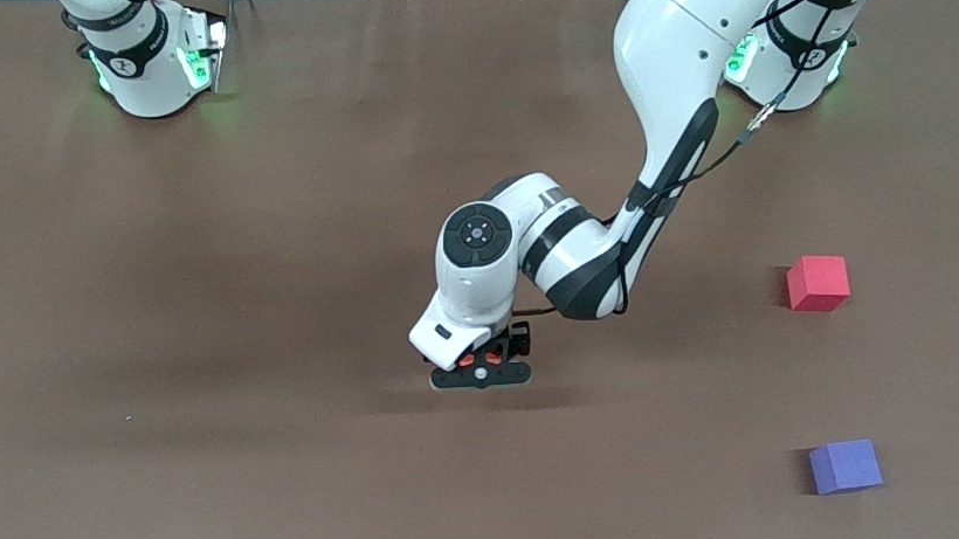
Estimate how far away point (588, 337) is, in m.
1.145
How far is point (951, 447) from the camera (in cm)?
107.8
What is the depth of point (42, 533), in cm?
105.5
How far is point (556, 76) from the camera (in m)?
1.297
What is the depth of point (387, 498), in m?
1.064
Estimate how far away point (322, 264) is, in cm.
119.4
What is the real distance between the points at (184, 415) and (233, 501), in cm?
15.0
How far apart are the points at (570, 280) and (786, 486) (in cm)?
50.4
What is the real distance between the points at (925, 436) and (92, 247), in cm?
126.9
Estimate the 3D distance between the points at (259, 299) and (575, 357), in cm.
48.6
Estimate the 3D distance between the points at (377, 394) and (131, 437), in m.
0.355
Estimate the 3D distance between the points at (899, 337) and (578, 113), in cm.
60.5
